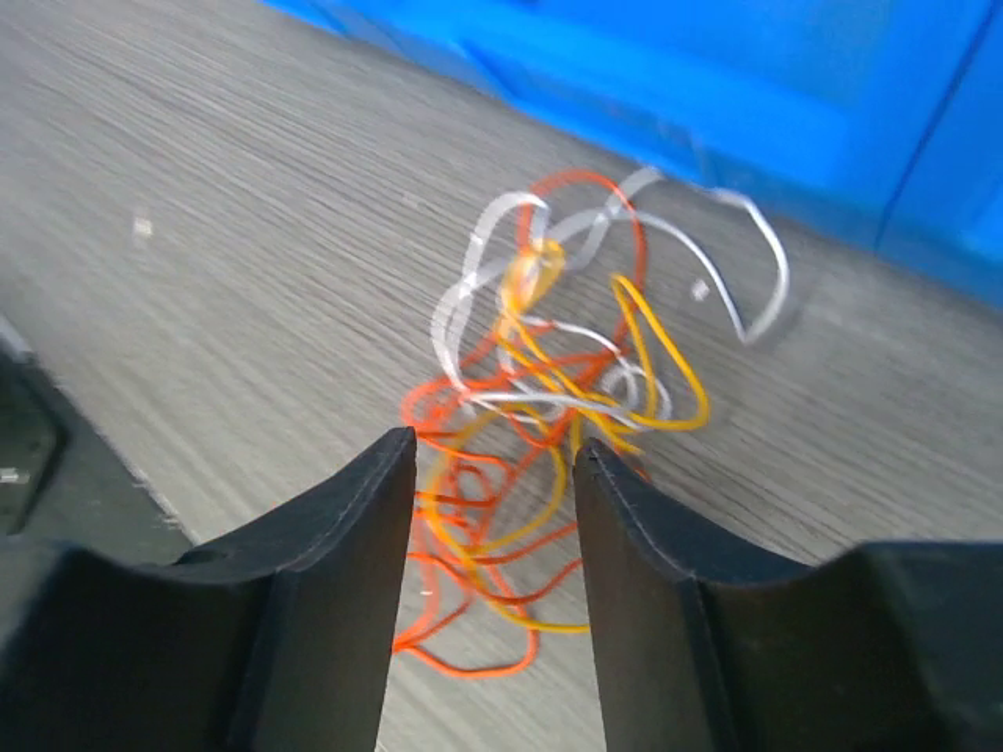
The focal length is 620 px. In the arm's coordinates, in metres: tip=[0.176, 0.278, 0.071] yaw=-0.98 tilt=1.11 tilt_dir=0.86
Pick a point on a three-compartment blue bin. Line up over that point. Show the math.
Three-compartment blue bin: at (823, 108)
Spot straight below the gripper: (569, 457)
Error right in the picture ≈ 0.076 m
Error up in the picture ≈ 0.062 m
Picture right, in the arm's axes = (cos(yaw), sin(yaw)) = (cos(-0.98), sin(-0.98)) = (0.557, -0.830)
Picture up, in the arm's axes = (-sin(yaw), cos(yaw)) = (0.830, 0.557)
Move = error right × picture right + error up × picture up = 0.076 × (0.557, -0.830) + 0.062 × (0.830, 0.557) = (0.094, -0.029) m
Target = tip + move = (0.176, 0.278) + (0.094, -0.029) = (0.270, 0.249) m
Distance to move = √(0.094² + (-0.029)²) = 0.098 m
Lined up already (within 0.02 m)? 0.098 ≥ 0.02, so no
